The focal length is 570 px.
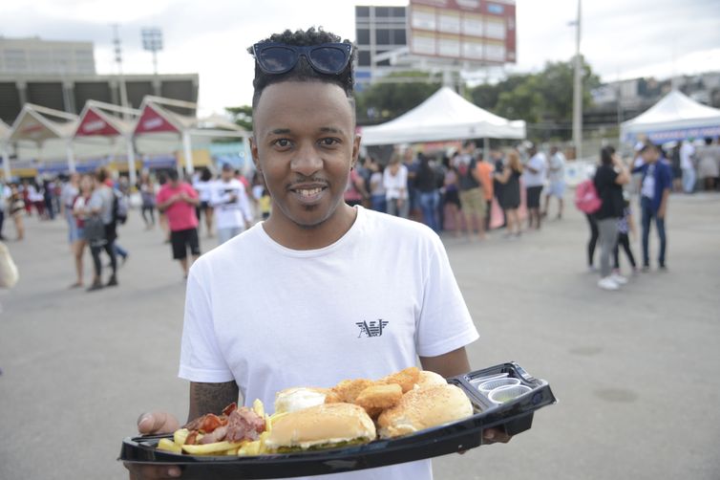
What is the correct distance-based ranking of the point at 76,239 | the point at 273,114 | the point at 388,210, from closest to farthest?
the point at 273,114 → the point at 76,239 → the point at 388,210

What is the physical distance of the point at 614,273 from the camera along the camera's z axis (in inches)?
309

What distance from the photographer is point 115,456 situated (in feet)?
12.8

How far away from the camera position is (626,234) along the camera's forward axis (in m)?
8.02

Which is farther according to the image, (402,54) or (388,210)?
(402,54)

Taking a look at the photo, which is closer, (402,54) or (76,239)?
(76,239)

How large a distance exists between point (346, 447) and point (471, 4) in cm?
3615

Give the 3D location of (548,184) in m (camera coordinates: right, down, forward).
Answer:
(5.09, -1.51, 15.29)

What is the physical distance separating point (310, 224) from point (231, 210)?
8.21 metres

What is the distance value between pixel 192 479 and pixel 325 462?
30 centimetres

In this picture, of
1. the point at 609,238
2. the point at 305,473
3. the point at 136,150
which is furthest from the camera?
the point at 136,150

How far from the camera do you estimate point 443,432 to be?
46.1 inches

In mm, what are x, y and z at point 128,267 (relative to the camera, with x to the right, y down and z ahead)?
(-4713, 554, 11539)

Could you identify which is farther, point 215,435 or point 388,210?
point 388,210

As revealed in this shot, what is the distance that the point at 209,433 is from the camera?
1.27 m

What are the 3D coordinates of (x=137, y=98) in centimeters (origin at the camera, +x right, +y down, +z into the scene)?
(-2485, -1577, 6347)

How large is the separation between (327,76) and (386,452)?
3.23 feet

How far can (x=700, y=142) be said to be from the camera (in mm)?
25781

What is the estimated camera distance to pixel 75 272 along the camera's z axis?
1150 cm

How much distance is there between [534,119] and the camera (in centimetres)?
5238

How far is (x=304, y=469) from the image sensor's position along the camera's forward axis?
1161mm

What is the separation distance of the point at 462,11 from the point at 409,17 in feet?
13.1

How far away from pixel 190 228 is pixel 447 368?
8.03 metres
